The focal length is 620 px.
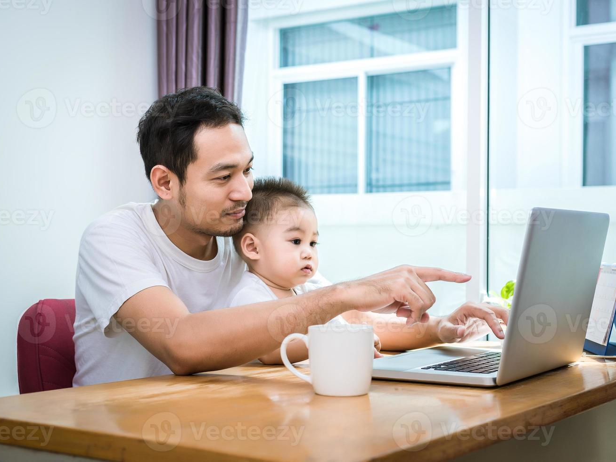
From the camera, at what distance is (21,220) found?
7.64 ft

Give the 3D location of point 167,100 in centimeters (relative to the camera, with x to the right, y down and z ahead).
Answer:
(-34, -31, 150)

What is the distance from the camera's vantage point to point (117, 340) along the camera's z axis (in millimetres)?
1362

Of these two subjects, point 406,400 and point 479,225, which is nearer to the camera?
point 406,400

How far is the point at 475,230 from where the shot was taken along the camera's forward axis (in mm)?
2447

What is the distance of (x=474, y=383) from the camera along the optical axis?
894 mm

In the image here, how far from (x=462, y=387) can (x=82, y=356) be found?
2.89ft

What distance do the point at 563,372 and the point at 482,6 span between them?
1.82 meters

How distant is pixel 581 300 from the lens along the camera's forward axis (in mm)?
1072

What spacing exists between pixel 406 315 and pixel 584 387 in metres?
0.30

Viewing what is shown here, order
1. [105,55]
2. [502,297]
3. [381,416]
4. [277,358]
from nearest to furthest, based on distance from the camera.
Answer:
[381,416] < [277,358] < [502,297] < [105,55]

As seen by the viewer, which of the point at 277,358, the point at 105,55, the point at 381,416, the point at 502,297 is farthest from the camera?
the point at 105,55

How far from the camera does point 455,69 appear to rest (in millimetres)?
2708

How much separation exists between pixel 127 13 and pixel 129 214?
1737 mm

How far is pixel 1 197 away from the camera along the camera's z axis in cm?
225

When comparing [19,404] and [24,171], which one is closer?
[19,404]

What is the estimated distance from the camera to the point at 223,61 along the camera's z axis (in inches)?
115

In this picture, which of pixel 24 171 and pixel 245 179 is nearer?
pixel 245 179

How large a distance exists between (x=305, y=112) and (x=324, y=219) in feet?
1.85

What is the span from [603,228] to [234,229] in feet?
2.51

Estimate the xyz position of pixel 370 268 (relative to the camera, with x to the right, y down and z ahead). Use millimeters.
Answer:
(282, 172, 2808)

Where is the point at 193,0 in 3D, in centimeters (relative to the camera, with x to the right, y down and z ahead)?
(-53, -106, 288)

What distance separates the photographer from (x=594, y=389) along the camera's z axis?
2.98 ft
